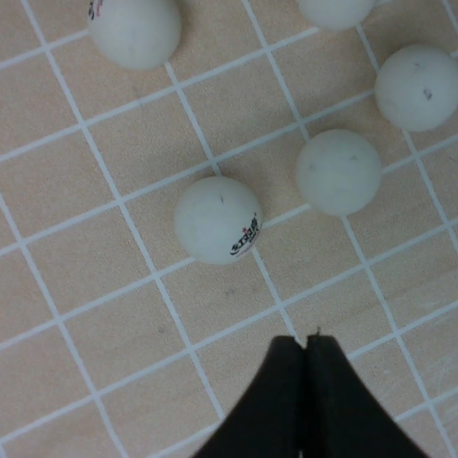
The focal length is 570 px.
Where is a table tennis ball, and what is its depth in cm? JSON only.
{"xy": [419, 81], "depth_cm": 25.6}
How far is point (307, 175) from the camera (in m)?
0.253
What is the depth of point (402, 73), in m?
0.258
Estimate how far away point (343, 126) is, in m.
0.289
